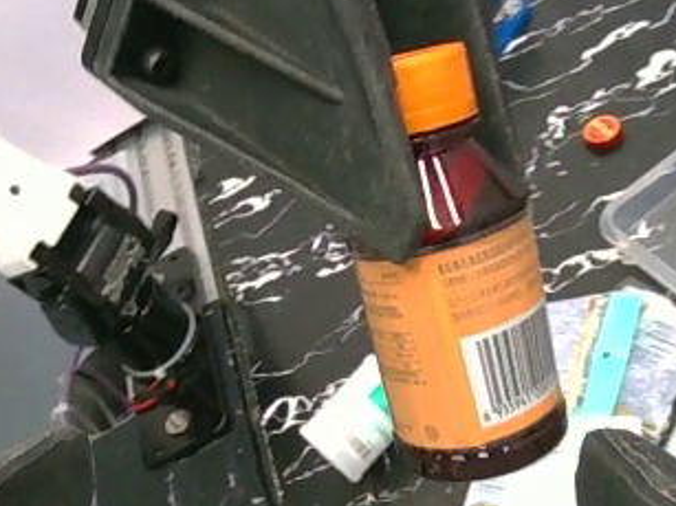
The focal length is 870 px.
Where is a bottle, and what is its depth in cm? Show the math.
Location: (459, 324)
Endpoints: (408, 53), (488, 476)
Apparent size = √((488 − 408)² + (476 − 53)²) = 430 px
Real size ≈ 9.7 cm
Distance = focal length × real size / apparent size = 870 × 9.7 / 430 = 19.6 cm
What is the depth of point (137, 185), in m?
0.812
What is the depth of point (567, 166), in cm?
58.8
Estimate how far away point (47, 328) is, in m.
0.744
